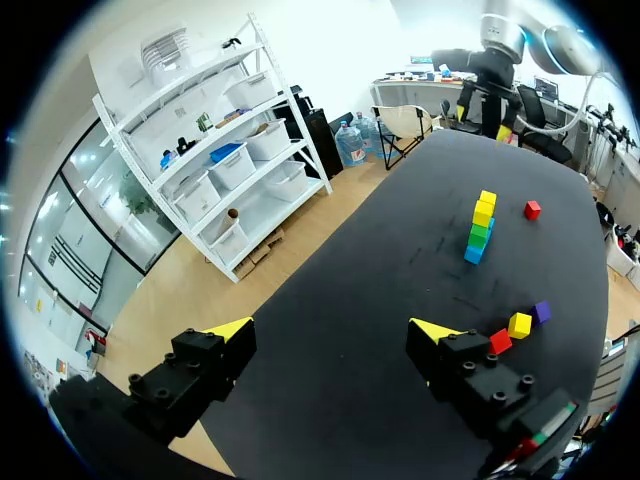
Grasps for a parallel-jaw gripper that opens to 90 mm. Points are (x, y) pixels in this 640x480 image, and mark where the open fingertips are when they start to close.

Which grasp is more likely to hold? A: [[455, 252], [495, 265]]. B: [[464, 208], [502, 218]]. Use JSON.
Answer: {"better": "B", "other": "misses"}

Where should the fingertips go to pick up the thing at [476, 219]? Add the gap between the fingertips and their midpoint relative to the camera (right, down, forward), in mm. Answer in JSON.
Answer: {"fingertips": [[467, 216], [495, 226]], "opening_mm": 55, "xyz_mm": [262, -40, 294]}

